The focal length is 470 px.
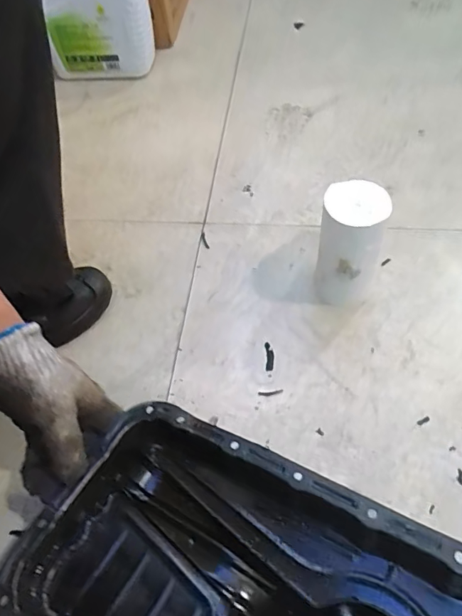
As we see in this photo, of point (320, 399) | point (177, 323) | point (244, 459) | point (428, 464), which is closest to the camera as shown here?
point (244, 459)

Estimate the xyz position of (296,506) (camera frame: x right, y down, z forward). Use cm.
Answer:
(5.2, 15.7, 37.3)

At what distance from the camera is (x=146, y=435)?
0.436 metres

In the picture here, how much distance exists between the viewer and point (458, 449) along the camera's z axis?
0.493 m

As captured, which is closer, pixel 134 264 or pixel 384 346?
pixel 384 346

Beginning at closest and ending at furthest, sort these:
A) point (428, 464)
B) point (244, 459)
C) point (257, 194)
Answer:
point (244, 459), point (428, 464), point (257, 194)

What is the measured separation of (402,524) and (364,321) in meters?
0.304

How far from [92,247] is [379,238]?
1.349ft

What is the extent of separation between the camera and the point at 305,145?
79.8 cm

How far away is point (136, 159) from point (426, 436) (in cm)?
63.9

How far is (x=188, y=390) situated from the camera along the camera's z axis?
21.90 inches

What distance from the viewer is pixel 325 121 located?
816 mm

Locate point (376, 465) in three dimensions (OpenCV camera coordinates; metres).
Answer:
(0.152, 0.165, 0.491)

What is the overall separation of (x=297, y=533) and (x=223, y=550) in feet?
0.226

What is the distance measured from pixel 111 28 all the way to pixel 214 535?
0.861m

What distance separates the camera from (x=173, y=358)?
58.7 cm

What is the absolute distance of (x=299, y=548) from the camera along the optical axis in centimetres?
36.7

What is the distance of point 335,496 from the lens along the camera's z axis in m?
0.354

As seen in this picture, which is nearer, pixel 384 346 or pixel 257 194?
pixel 384 346

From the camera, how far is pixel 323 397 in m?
0.541

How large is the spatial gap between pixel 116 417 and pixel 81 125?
0.643 metres

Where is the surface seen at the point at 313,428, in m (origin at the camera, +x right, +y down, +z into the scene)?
(0.091, 0.133, 0.519)
